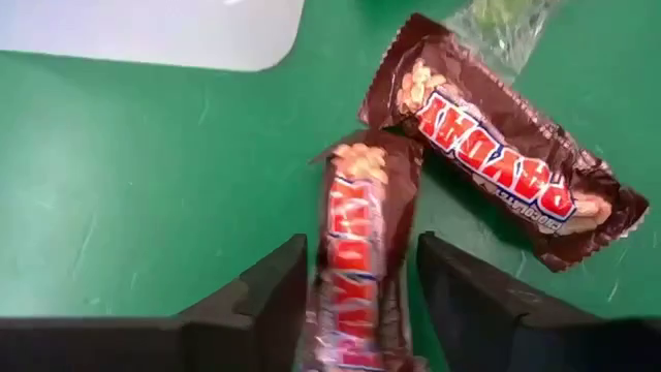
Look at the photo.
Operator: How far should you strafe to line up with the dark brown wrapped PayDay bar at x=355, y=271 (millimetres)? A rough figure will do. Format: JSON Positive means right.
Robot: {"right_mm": -4}
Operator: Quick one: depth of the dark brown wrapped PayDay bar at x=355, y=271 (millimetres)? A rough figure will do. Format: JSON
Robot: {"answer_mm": 95}
